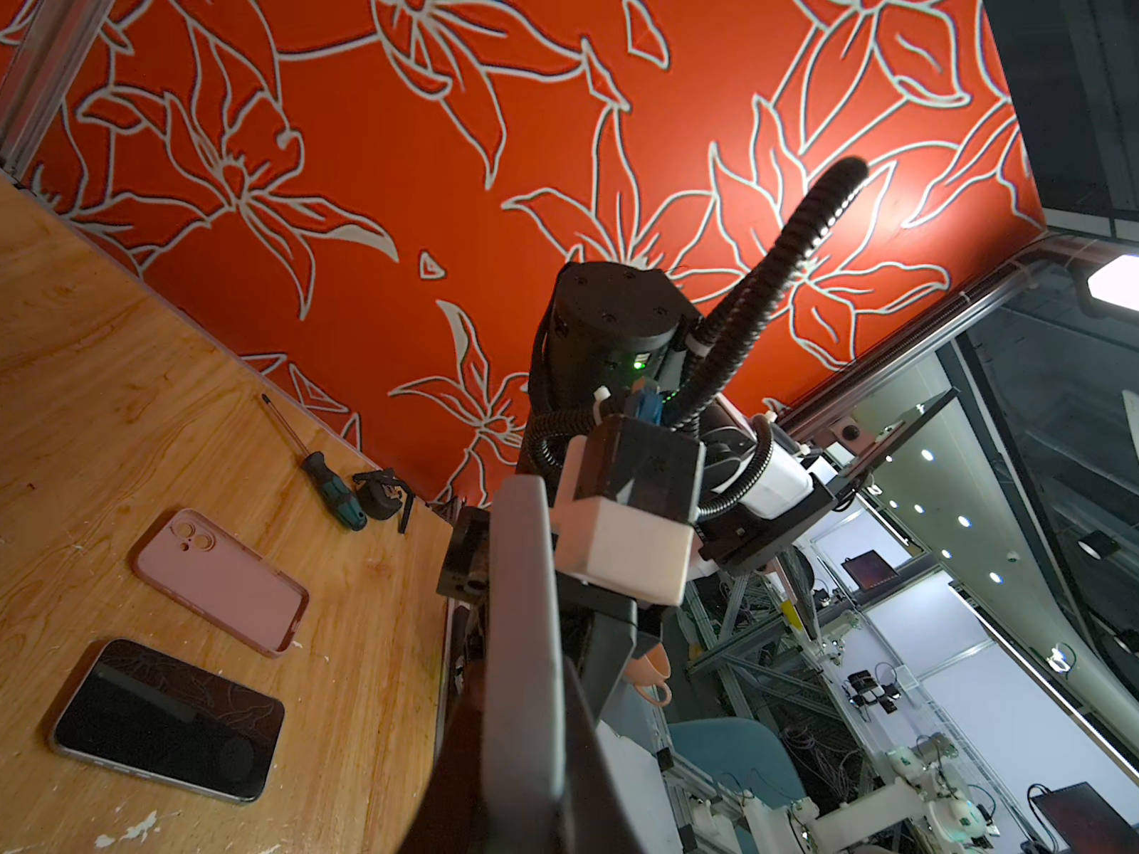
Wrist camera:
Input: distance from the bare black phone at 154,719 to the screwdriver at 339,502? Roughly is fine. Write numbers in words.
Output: two hundred seventy-three millimetres
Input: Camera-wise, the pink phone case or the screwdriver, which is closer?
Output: the pink phone case
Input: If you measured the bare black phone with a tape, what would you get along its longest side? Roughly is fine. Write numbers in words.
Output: one hundred forty-four millimetres
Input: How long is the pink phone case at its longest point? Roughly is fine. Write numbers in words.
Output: one hundred fifty-one millimetres
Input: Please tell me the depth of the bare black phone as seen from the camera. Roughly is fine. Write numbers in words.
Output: three hundred forty-three millimetres
